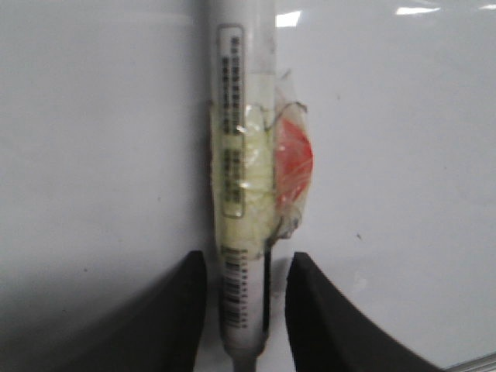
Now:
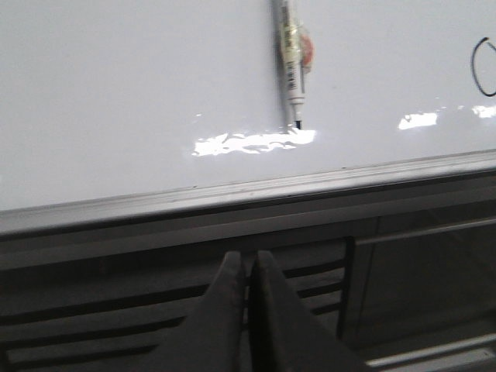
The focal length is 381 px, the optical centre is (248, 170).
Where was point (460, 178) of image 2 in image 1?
out of view
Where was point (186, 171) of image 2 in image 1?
out of view
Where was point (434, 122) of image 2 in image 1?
out of view
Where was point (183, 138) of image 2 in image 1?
out of view
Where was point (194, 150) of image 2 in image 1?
out of view
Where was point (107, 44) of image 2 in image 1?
out of view
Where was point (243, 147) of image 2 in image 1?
out of view
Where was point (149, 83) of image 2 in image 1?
out of view
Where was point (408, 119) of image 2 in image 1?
out of view
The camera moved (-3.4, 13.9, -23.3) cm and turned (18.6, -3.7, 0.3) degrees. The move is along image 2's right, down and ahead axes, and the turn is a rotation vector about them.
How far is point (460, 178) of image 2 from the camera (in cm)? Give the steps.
Same point in image 1: out of view, so can't triangulate
Depth by eye ≈ 37.2 cm
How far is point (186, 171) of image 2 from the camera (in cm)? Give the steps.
Same point in image 1: out of view, so can't triangulate
Depth by eye ≈ 32.6 cm
